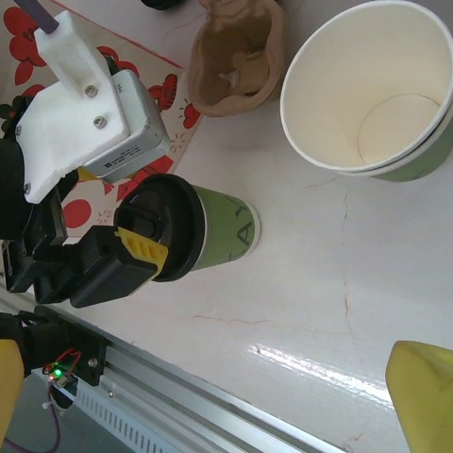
Input: After rotating the frame by 180°, which direction from the brown cup carrier, right or left, would you look to find the black lid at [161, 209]?
A: left B: right
Output: B: right
Input: If the photo is flipped horizontally, on which side of the brown cup carrier would the black lid appear: right or left?
A: right B: left
Output: A: right
